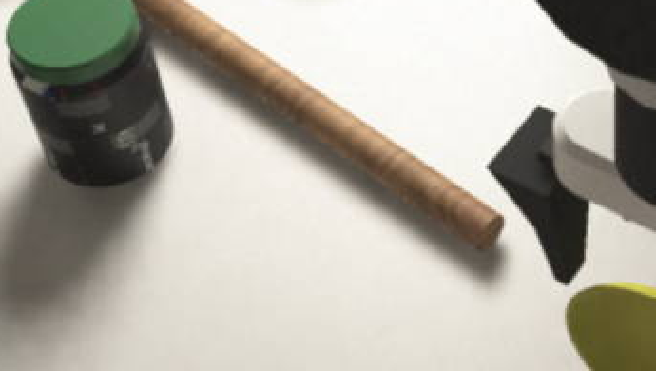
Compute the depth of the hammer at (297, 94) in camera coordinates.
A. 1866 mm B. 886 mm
B. 886 mm
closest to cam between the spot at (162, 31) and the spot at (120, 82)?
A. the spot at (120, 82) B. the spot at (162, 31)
A. the spot at (120, 82)
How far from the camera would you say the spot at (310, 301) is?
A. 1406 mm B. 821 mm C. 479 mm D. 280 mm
B. 821 mm
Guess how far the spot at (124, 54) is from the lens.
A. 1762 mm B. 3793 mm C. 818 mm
C. 818 mm
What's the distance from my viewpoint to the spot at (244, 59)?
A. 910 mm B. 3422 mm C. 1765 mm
A. 910 mm
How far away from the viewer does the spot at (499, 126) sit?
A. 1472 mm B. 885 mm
B. 885 mm
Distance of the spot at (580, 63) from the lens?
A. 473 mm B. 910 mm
B. 910 mm
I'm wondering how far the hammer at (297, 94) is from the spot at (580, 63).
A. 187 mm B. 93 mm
A. 187 mm
